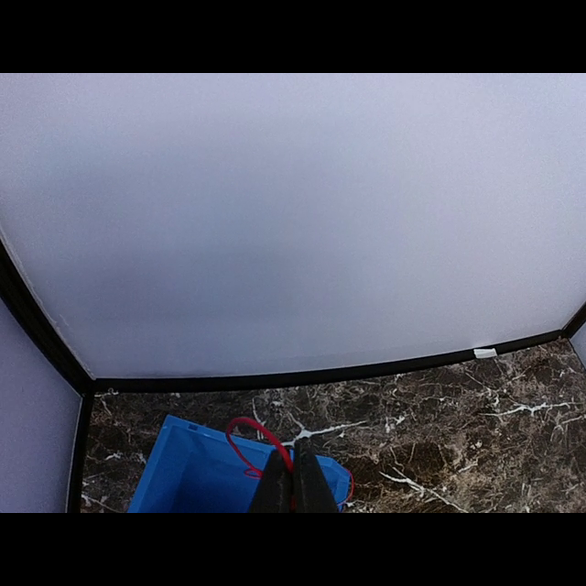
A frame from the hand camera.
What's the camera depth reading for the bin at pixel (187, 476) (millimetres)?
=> 386 mm
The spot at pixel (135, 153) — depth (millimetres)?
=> 242 mm
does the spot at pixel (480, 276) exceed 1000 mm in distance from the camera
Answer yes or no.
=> no
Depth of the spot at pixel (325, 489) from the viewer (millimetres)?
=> 67 mm
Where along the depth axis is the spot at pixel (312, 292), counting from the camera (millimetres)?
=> 406 mm
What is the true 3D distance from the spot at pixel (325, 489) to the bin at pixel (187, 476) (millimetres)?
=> 412 mm
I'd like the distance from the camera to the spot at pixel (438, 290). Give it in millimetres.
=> 438 mm
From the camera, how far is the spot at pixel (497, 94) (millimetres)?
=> 226 mm
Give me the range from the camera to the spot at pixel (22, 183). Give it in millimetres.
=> 229 mm
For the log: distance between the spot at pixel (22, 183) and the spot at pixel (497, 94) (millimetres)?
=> 496 mm
